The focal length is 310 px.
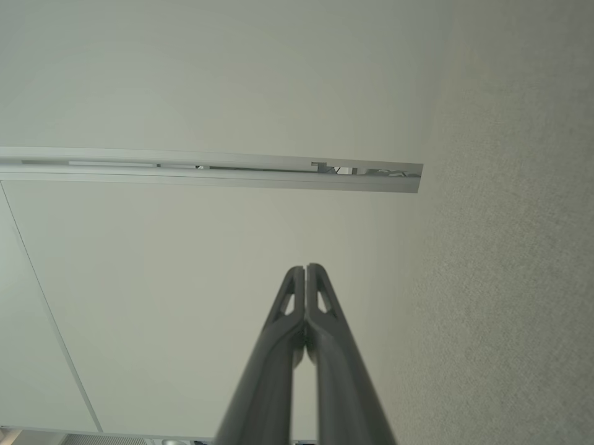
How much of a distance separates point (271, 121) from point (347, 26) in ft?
0.73

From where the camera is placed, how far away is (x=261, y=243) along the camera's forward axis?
74.9cm

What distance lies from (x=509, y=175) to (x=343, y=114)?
480 mm

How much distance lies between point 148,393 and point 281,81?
971mm

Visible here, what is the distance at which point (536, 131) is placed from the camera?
0.19 m

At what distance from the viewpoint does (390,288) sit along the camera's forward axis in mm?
763

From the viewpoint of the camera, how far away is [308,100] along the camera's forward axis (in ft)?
2.11

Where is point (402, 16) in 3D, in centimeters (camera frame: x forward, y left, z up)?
(58.0, -19.4, 38.0)

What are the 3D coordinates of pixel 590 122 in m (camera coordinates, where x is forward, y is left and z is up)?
(0.151, -0.149, 0.051)

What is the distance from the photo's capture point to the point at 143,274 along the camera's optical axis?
78.6 centimetres

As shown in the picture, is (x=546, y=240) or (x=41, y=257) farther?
(x=41, y=257)

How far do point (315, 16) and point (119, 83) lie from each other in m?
0.42

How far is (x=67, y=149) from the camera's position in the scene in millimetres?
701

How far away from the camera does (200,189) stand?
0.72 metres

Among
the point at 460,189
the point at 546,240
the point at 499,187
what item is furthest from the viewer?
the point at 460,189

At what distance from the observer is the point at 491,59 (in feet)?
0.82

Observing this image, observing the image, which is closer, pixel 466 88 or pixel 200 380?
pixel 466 88

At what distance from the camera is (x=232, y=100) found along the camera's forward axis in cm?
65.5

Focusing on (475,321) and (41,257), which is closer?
(475,321)

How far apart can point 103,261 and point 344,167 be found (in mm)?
647

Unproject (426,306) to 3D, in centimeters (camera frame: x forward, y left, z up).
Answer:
(32.4, -14.2, -9.2)

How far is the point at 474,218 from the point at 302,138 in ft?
1.56

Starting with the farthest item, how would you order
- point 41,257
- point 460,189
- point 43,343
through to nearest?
point 43,343 → point 41,257 → point 460,189
